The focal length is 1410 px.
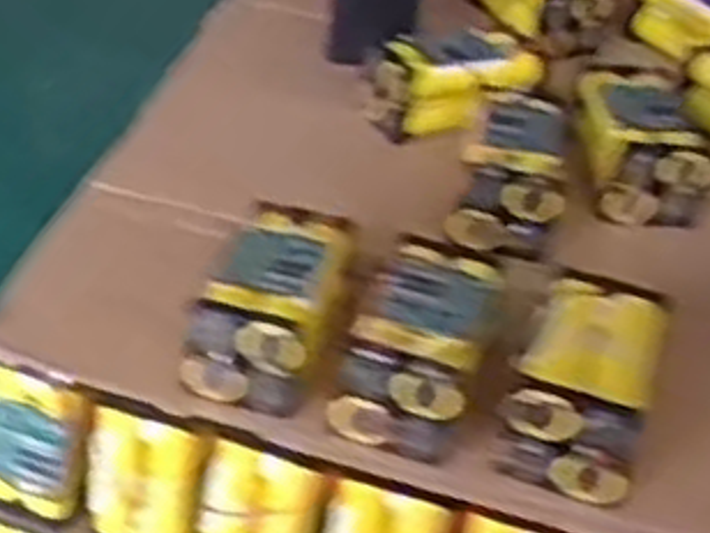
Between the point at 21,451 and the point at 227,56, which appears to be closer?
the point at 21,451

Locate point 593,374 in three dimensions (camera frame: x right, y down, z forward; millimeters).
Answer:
(148, 68, 925)

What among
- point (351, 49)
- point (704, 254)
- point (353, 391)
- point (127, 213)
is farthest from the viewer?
point (351, 49)

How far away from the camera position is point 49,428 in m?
0.946

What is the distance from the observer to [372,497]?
910mm

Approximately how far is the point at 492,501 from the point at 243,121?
0.495m

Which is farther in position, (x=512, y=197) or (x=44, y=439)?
(x=512, y=197)

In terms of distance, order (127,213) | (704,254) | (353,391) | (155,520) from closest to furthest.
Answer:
(353,391), (155,520), (127,213), (704,254)

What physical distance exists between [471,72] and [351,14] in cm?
14.4

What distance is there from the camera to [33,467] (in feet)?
3.187

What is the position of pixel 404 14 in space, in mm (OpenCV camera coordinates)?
(44, -225, 1269)

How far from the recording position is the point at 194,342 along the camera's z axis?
0.893m

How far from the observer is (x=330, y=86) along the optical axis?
130.9cm

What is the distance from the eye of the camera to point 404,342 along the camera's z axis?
0.884m

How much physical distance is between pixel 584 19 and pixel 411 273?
58.9 centimetres

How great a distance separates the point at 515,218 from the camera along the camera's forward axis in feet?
3.594

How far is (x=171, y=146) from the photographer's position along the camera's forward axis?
1.171m

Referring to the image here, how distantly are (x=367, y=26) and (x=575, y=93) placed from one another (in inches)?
7.71

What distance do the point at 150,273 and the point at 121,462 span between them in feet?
0.469

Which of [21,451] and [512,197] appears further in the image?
[512,197]

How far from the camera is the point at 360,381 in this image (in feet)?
2.879

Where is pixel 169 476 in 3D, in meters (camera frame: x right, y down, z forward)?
(-0.124, 0.141, 0.943)

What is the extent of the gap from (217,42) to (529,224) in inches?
14.11
